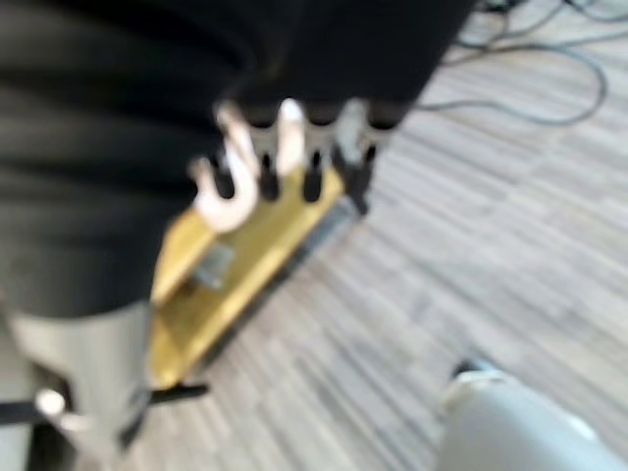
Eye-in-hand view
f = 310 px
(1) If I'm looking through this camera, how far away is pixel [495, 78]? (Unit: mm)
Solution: 653 mm
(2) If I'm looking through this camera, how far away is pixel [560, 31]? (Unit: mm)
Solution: 625 mm
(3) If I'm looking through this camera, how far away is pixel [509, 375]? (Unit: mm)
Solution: 487 mm
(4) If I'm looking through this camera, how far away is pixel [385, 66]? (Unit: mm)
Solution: 75 mm
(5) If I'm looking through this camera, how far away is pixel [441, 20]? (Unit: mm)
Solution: 66 mm
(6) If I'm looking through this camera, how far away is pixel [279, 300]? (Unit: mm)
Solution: 695 mm
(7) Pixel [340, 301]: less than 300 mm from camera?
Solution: no
